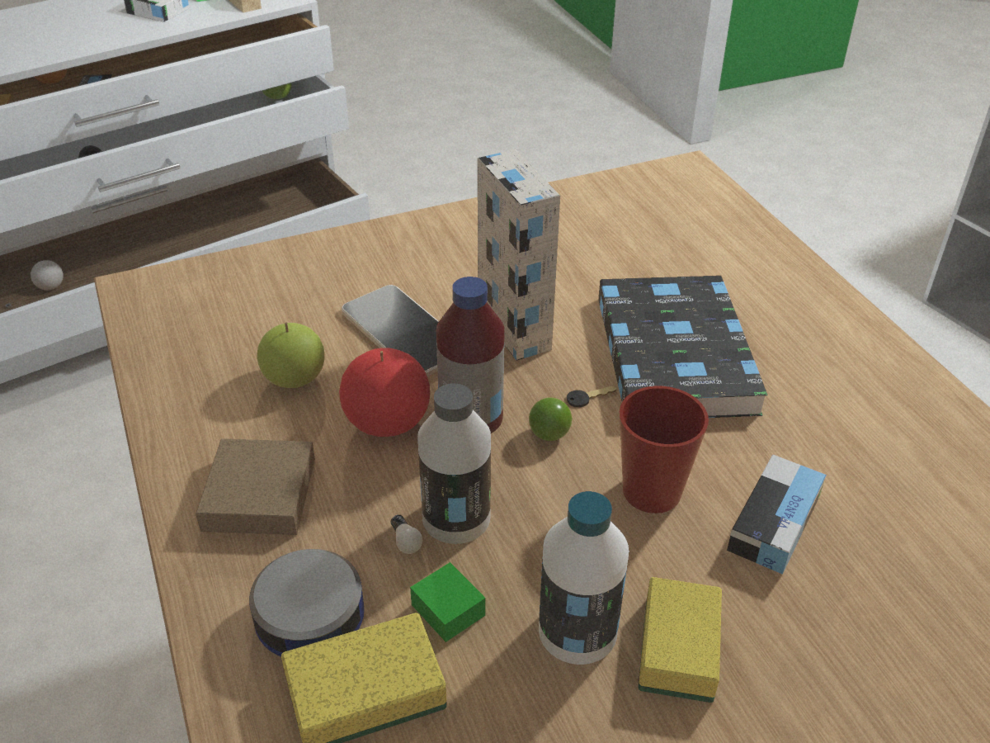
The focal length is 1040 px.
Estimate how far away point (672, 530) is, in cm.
88.3
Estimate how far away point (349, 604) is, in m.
0.78
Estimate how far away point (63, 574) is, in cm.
163.3
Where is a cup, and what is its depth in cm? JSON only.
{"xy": [655, 463], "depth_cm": 84.7}
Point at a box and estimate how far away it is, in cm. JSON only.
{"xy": [256, 487], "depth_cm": 88.5}
